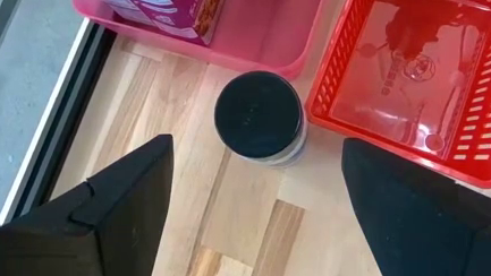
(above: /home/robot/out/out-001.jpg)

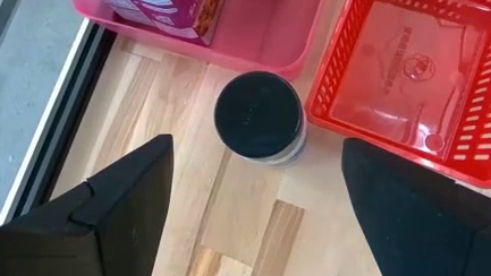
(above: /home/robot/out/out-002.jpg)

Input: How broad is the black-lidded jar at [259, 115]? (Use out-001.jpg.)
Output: 46 millimeters
